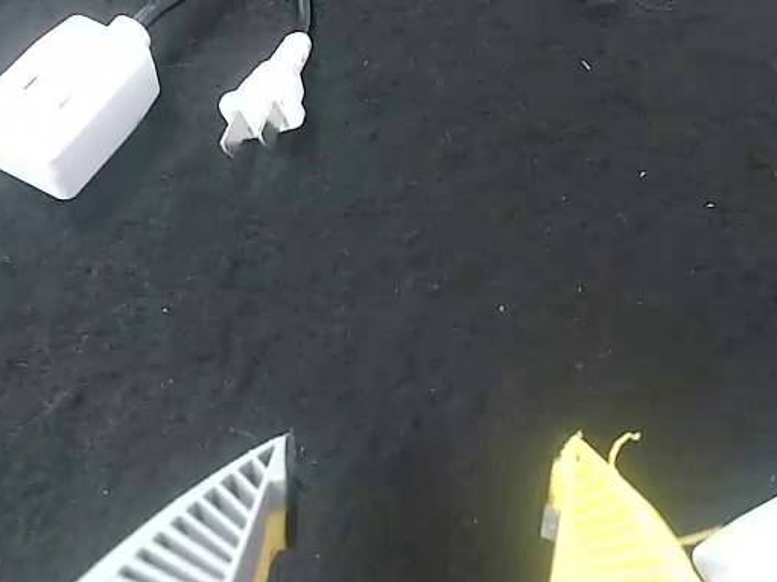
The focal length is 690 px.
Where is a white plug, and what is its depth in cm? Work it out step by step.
Position in the image: (53, 117)
Edges: (3, 169), (143, 29)
Size in pixels = √((143 − 3)² + (169 − 29)²) = 198 px
True size ≈ 5.6 cm
Distance from the camera = focal length × true size / size in pixels = 690 × 5.6 / 198 = 19.5 cm
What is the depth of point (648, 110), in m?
0.230
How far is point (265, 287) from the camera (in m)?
0.192
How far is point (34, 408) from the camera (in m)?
0.174
